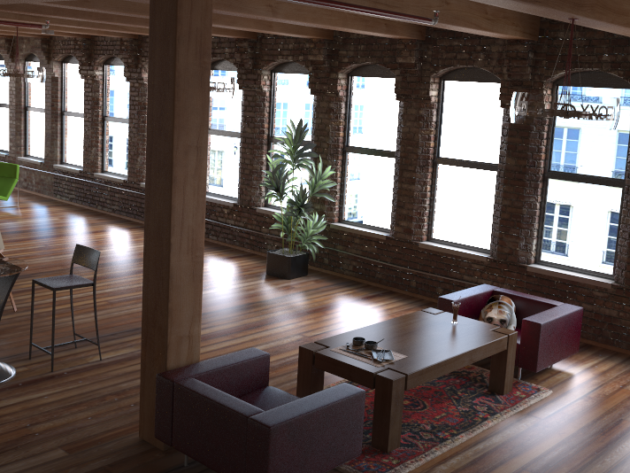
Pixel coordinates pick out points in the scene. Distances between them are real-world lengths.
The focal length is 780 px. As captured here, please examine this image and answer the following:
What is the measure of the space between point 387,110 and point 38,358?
17.2 ft

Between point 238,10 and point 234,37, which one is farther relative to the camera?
point 234,37

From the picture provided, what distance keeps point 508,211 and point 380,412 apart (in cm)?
397

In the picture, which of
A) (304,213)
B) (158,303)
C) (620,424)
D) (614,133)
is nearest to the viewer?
(158,303)

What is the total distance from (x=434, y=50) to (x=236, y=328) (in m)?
3.96

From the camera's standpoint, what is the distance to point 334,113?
1041 centimetres

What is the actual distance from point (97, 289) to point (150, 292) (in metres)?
4.25

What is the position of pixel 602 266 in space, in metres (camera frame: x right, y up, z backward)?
(3.04, -0.31, -8.26)

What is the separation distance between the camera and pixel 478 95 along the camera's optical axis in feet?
29.8

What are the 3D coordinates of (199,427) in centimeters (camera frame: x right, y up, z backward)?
(-71, -117, -490)

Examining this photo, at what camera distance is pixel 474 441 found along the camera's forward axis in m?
5.80

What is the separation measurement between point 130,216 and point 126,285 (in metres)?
4.50

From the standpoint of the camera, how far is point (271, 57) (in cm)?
1100

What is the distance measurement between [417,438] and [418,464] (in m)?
0.40

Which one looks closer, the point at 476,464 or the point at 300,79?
the point at 476,464

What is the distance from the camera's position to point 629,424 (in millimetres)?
6252

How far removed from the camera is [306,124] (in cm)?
995

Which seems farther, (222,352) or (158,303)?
(222,352)

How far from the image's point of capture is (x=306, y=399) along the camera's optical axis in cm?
487

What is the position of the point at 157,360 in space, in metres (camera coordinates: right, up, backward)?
(-1.06, -0.83, -5.33)

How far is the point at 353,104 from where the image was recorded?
34.0 ft

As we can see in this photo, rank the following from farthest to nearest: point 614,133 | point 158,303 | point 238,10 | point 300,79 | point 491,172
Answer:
1. point 300,79
2. point 491,172
3. point 614,133
4. point 238,10
5. point 158,303

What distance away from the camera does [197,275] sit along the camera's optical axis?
17.5ft
